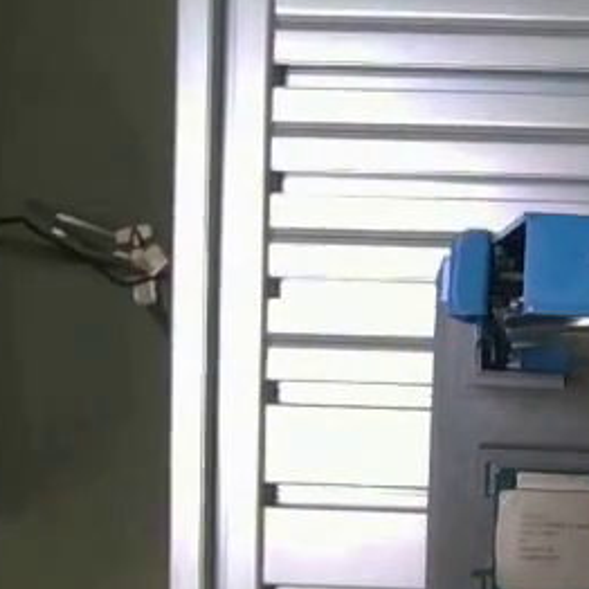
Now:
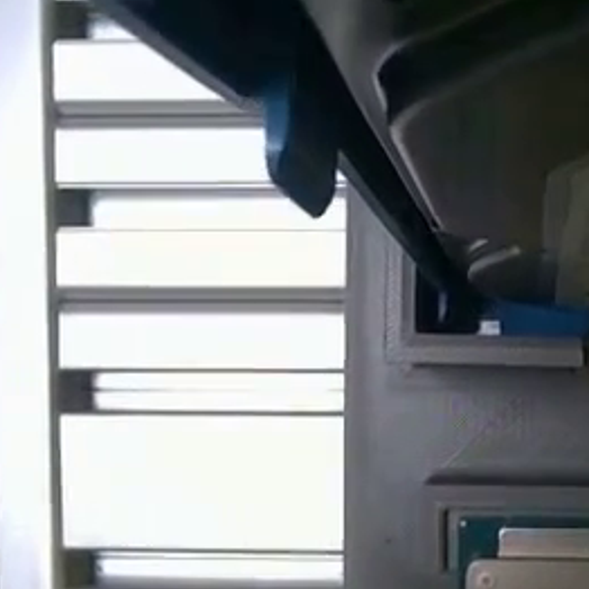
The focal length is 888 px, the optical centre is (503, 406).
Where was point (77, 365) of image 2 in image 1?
[274, 377]
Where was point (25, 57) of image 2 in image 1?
[251, 200]
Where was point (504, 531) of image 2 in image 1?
[520, 475]
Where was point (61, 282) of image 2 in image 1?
[269, 330]
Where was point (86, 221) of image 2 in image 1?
[278, 294]
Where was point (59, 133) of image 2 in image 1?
[271, 245]
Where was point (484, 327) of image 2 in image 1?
[511, 362]
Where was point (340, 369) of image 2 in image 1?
[427, 384]
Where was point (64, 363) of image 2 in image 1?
[268, 376]
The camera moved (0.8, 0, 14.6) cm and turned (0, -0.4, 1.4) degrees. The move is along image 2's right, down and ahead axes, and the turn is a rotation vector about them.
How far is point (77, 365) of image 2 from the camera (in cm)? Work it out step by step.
Match in image 1: (274, 377)
Lens distortion: small
Without the rotation = (274, 377) rotated by (0, 0.4, -1.4) degrees = (280, 383)
Shift in x = 280 - 77 = 203 px
Pixels from centre = 280 - 503 = -223 px
Depth = (focal length × move right - pixels from centre × move ahead) / shift = (888 × 0.8 - (-223) × 14.6) / 203 = (710.4 - (-3255.8)) / 203 = 3966.2 / 203 = 19.5 cm
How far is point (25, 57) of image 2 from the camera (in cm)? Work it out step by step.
Match in image 1: (251, 200)
Lens distortion: too large to triangulate
Depth by eye ≈ 19.0 cm
